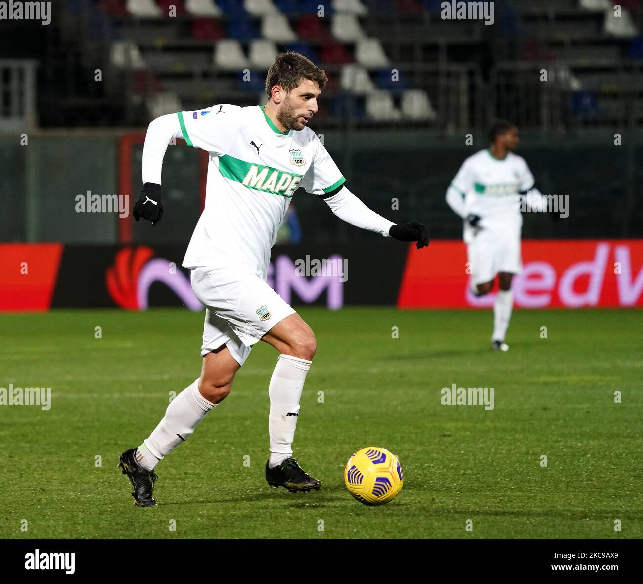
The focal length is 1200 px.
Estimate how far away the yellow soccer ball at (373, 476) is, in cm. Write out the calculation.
Edges: (343, 476), (403, 476)
Actual span ≈ 27.0 cm
Span in pixels = 403 - 343 = 60 px
Distance from the camera = focal length · actual span / span in pixels = 1200 · 27.0 / 60 = 540.0 cm
